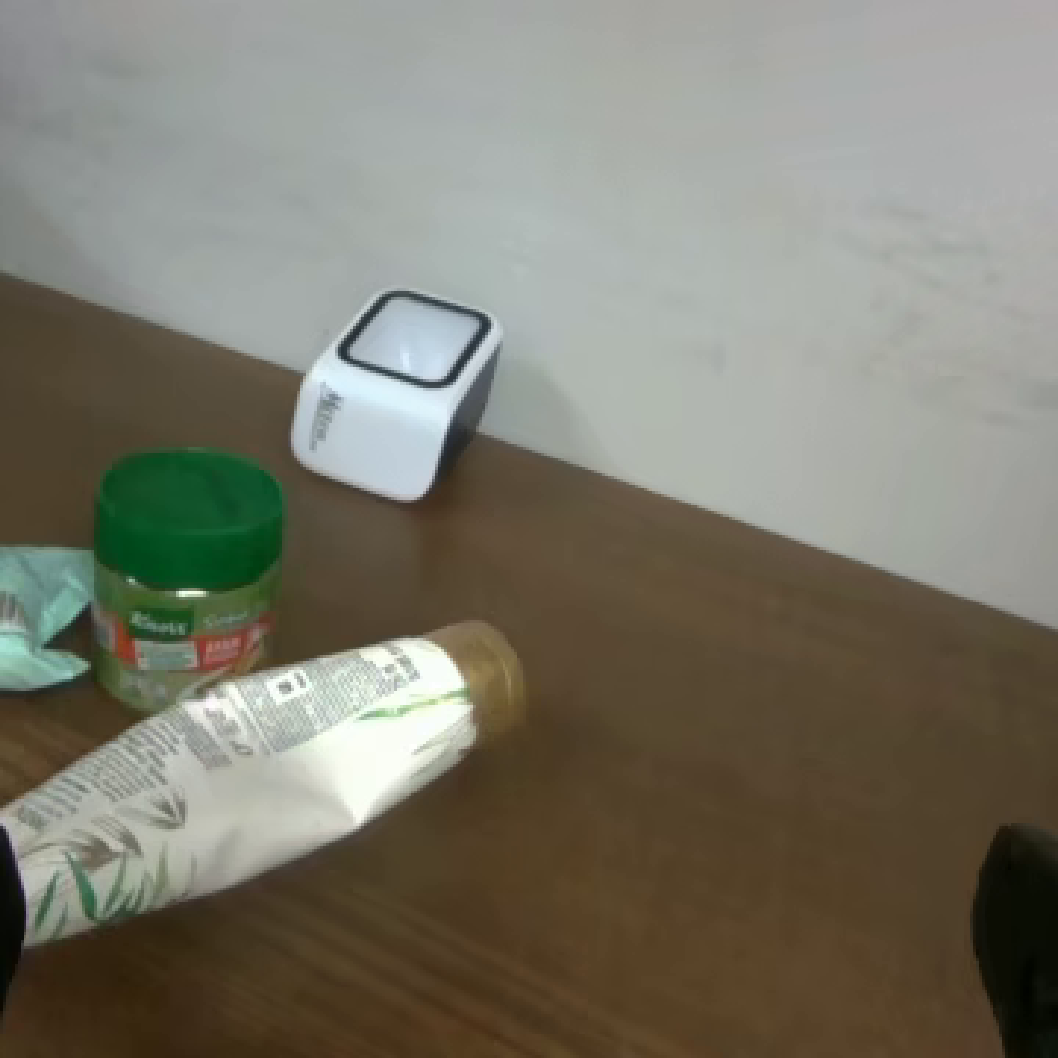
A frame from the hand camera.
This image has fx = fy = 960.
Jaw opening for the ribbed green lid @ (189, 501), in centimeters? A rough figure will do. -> ~6 centimeters.
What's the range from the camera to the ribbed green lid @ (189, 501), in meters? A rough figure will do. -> ~0.34 meters.
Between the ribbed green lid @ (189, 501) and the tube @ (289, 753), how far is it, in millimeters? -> ~97 millimeters.
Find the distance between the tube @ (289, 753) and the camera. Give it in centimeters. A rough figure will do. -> ~30 centimeters.
